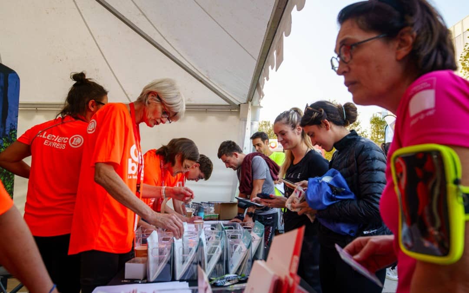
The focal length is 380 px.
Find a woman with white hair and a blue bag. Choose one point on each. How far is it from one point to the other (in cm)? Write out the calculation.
Woman with white hair: at (119, 183), depth ≈ 159.0 cm
Blue bag: at (329, 197), depth ≈ 179.7 cm
Gap across the image ≈ 92.3 cm
Depth gap = 179.7 - 159.0 = 20.7 cm
Distance = √(gap across the image² + depth gap²) = √(92.3² + 20.7²) = 94.6 cm
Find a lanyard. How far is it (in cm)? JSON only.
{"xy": [138, 146], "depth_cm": 182.0}
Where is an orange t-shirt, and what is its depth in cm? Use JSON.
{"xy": [92, 197], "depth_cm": 164.4}
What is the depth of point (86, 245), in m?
1.564
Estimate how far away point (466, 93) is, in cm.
78.1
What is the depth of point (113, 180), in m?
1.587
